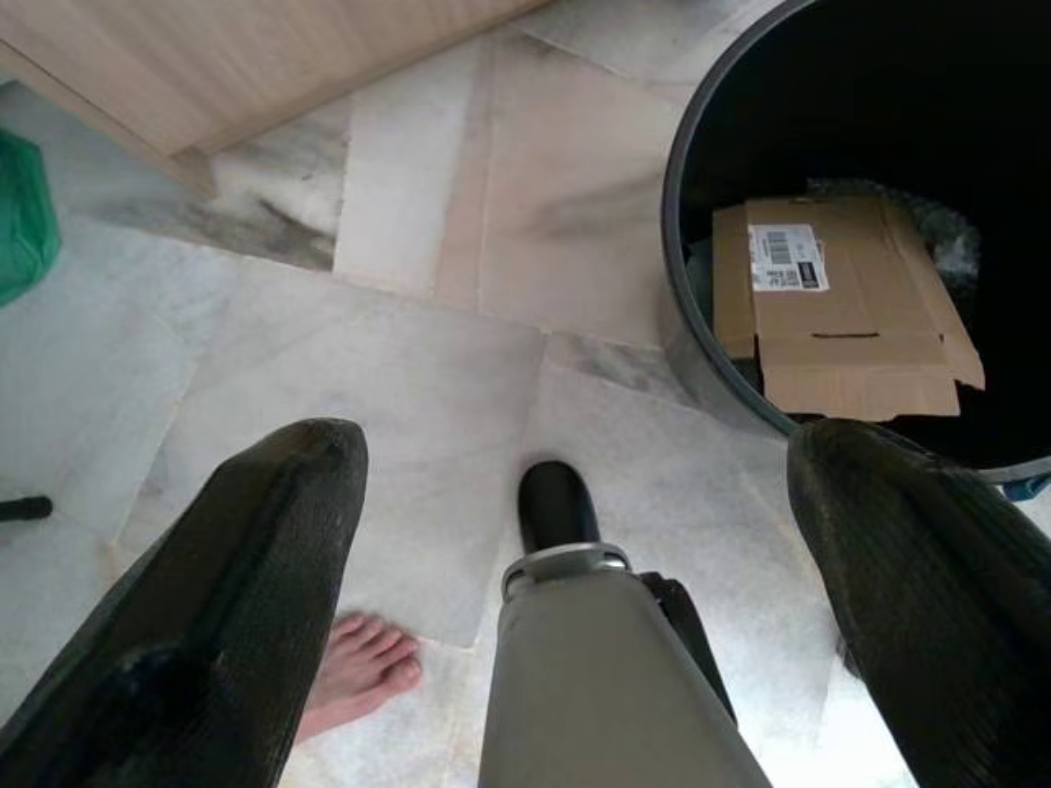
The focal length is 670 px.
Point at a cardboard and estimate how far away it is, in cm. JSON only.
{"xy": [846, 304], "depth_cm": 44.4}
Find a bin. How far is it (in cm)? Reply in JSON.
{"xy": [677, 248], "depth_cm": 36.5}
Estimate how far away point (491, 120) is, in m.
0.677
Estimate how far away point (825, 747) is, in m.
0.595
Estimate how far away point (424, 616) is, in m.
0.629
